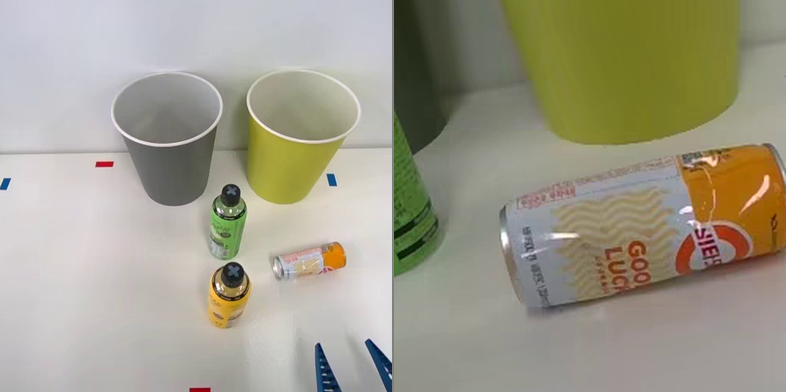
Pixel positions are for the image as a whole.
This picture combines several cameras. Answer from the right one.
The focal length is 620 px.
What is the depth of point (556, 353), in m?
0.274
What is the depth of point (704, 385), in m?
0.244
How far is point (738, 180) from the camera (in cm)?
27.9
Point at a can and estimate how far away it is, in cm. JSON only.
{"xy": [651, 224], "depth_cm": 27.5}
